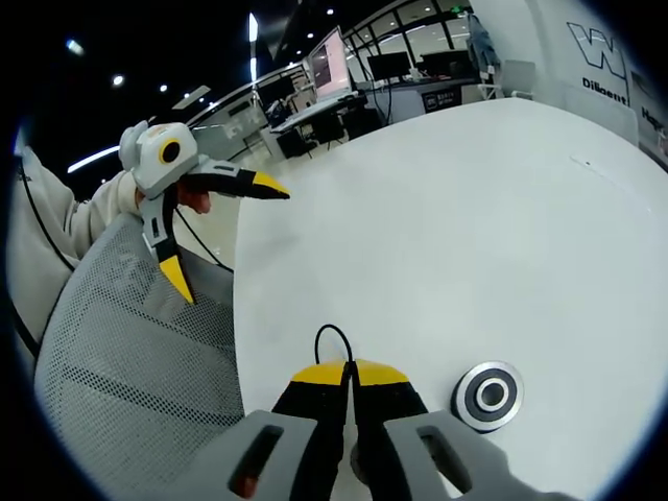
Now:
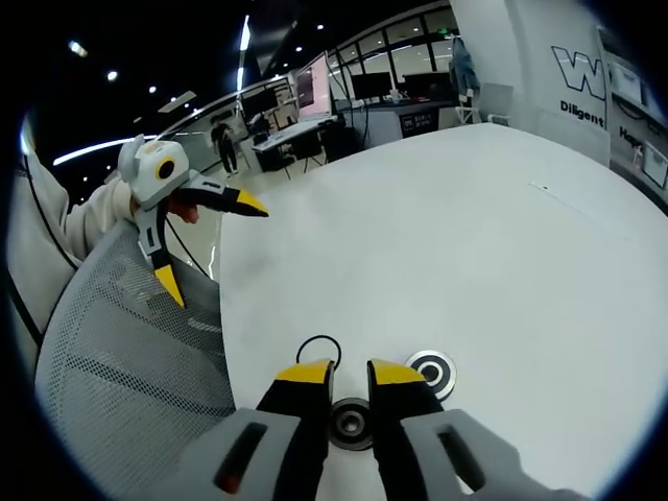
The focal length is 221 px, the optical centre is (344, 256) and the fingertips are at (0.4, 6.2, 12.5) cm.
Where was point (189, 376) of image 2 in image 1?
[195, 380]
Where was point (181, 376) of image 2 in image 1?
[186, 380]
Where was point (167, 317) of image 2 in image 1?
[175, 315]
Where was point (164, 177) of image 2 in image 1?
[169, 161]
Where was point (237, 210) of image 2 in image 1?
[254, 193]
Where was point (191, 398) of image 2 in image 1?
[198, 406]
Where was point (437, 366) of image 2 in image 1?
[503, 384]
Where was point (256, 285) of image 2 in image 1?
[273, 273]
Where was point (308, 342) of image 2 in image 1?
[320, 335]
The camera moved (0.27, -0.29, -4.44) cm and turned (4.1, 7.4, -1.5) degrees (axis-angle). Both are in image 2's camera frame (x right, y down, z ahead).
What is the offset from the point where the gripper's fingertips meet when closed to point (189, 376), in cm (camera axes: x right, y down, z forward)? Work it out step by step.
Same point in image 1: (195, 380)
Lens distortion: large, but it has little effect on this depth
Corrected for the turn = (195, 380) rotated by (-4.1, -7.4, 1.5) degrees = (136, 412)
Disparity in x = 136 - 189 = -53 px
Pixels from centre = 136 - 344 = -208 px
Depth = (focal length × move right - pixels from centre × move ahead) / disparity = (221 × 0.27 - (-208) × (-4.44)) / (-53) = (59.67 - 923.52) / (-53) = -863.85 / (-53) = 16.3 cm
Right of the camera ≈ -16.2 cm
Down from the camera ≈ 12.5 cm
From the fingertips = (right, down, depth) - fingertips = (-16.2, 12.5, 16.3) - (0.4, 6.2, 12.5) = (-16.6, 6.3, 3.8) cm
Between the fingers? no
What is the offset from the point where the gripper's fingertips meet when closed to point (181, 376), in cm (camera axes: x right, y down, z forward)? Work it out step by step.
Same point in image 1: (186, 380)
Lens distortion: large, but it has little effect on this depth
Corrected for the turn = (186, 380) rotated by (-4.1, -7.4, 1.5) degrees = (125, 413)
Disparity in x = 125 - 181 = -56 px
Pixels from centre = 125 - 344 = -219 px
Depth = (focal length × move right - pixels from centre × move ahead) / disparity = (221 × 0.27 - (-219) × (-4.44)) / (-56) = (59.67 - 972.36) / (-56) = -912.69 / (-56) = 16.3 cm
Right of the camera ≈ -17.6 cm
Down from the camera ≈ 13.0 cm
From the fingertips = (right, down, depth) - fingertips = (-17.6, 13.0, 16.3) - (0.4, 6.2, 12.5) = (-18.0, 6.8, 3.8) cm
Between the fingers? no
